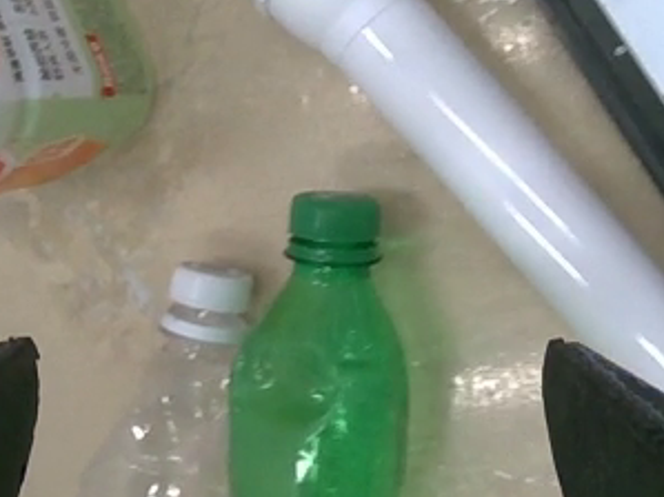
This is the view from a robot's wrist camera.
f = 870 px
Q: Estimate the true distance between the surface at (x=554, y=14) and the surface at (x=436, y=14). I need it in centimeters. Format: JSON
A: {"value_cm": 3.6}
Q: Find the distance between the surface at (x=565, y=156) and the surface at (x=214, y=260). I need it in centimeters. Format: JSON
A: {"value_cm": 14.2}
Q: What is the distance between the surface at (x=387, y=178) and the surface at (x=607, y=269), measured point to point in centimeters? Format: JSON
A: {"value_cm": 8.7}
Q: between the surface at (x=14, y=482) and the surface at (x=214, y=260) which is further from camera
Format: JSON
A: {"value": "surface at (x=214, y=260)"}
Q: Which is nearer to us in this shot, the surface at (x=387, y=178) or the surface at (x=436, y=14)? Format: JSON
A: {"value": "surface at (x=436, y=14)"}
Q: What's the depth of the surface at (x=554, y=14) in this frame in centimeters? Format: JSON
A: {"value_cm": 25.5}
Q: What's the distance to the surface at (x=607, y=269) from the camera position in centimeters? Format: JSON
A: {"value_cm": 25.5}
Q: camera to the surface at (x=565, y=156) distance pls
I need it in centimeters. Format: JSON
A: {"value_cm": 27.9}
